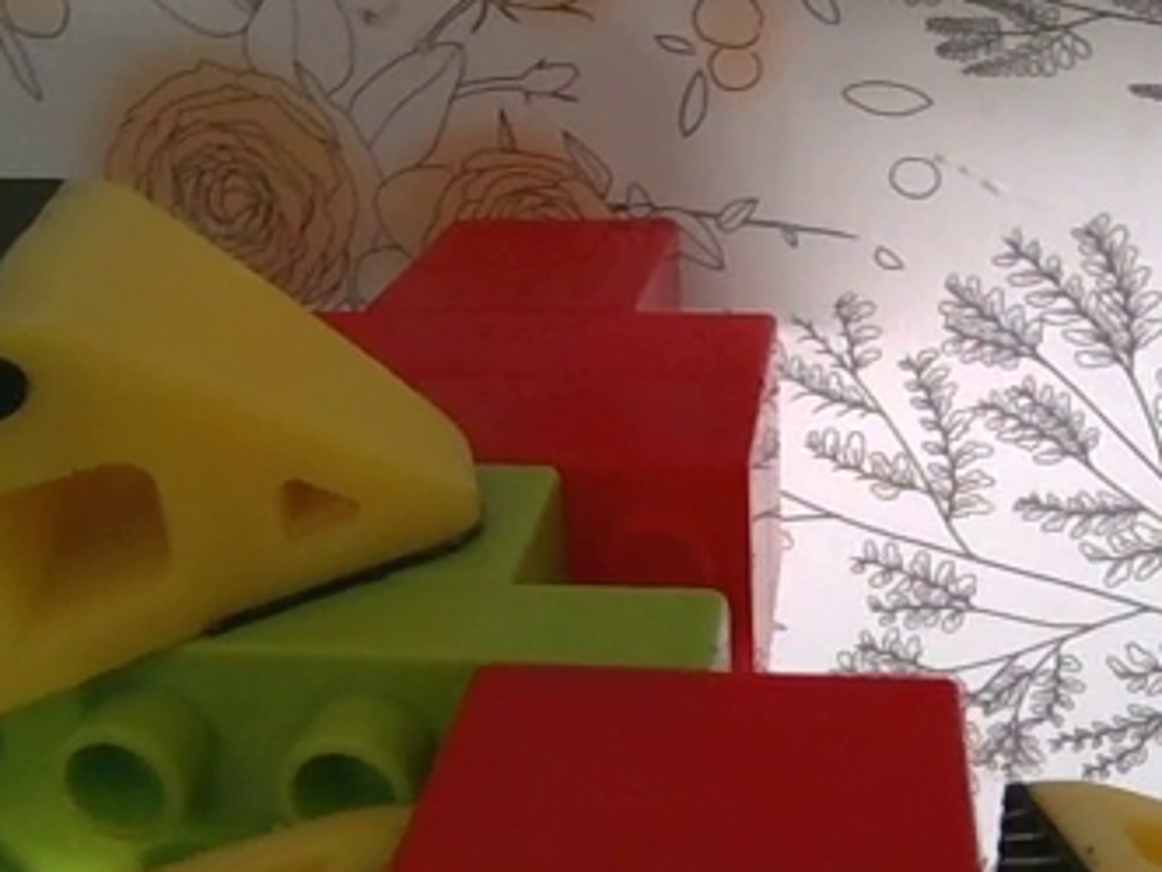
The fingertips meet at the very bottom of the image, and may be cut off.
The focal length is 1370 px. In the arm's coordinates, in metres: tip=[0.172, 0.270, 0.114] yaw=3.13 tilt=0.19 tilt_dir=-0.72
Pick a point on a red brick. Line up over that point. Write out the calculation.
Red brick: pixel (680, 838)
Spot straight below the gripper: (724, 849)
Error right in the picture: about 0.000 m
Error up in the picture: about 0.012 m
Picture right, in the arm's axes = (cos(yaw), sin(yaw)) = (cos(3.13), sin(3.13)) = (-1.000, 0.012)
Picture up, in the arm's axes = (-sin(yaw), cos(yaw)) = (-0.012, -1.000)
Move = error right * picture right + error up * picture up = 0.000 * (-1.000, 0.012) + 0.012 * (-0.012, -1.000) = (0.000, -0.012) m
New position = tip + move = (0.172, 0.270) + (0.000, -0.012) = (0.172, 0.258) m
Length of the move = sqrt(0.000^2 + (-0.012)^2) = 0.012 m
Already lined up (within 0.02 m)? 0.012 < 0.02, so yes
